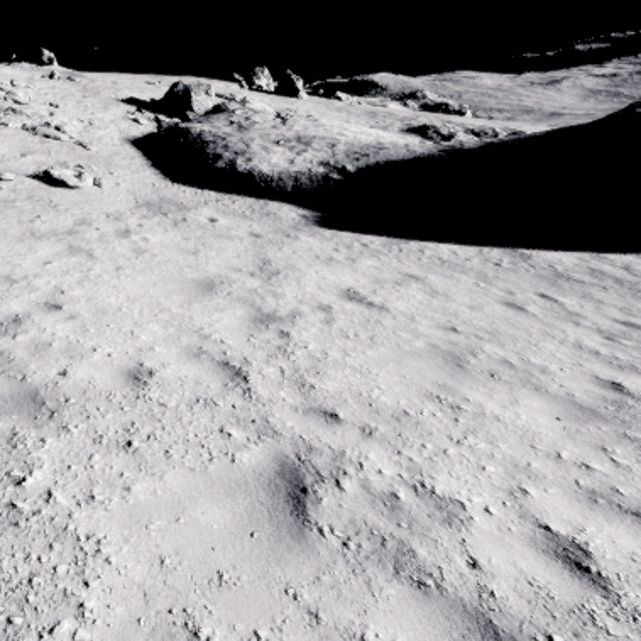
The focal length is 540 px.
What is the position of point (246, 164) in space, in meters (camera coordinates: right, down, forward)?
(-2.85, -5.57, 20.69)

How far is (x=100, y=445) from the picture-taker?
13.4ft

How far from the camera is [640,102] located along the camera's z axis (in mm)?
22018

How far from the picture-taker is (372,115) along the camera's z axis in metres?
56.3

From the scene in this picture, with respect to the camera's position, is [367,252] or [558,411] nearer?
[558,411]

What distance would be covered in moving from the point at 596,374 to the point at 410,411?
346 centimetres

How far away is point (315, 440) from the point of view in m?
4.79

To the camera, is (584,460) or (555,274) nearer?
(584,460)

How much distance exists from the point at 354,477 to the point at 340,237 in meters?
12.2

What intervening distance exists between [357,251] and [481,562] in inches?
449

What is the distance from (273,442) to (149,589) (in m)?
1.95

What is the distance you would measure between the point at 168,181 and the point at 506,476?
18.0 metres

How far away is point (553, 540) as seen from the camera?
3.98 metres

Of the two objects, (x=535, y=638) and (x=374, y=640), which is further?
(x=535, y=638)

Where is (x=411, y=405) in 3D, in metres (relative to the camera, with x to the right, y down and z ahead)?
(0.94, 0.92, 5.86)

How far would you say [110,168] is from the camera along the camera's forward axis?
19422 mm

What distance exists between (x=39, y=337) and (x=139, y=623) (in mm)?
4301

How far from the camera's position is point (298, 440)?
473 centimetres

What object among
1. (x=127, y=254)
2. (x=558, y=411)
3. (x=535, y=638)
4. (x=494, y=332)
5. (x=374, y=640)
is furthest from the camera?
(x=127, y=254)

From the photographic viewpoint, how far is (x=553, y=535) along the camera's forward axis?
4.04 m

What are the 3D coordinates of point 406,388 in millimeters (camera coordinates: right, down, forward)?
(946, 797, 6292)

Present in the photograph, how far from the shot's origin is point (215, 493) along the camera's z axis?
3.78 metres

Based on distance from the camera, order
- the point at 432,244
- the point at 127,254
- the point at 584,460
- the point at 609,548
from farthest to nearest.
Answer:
the point at 432,244 > the point at 127,254 > the point at 584,460 > the point at 609,548
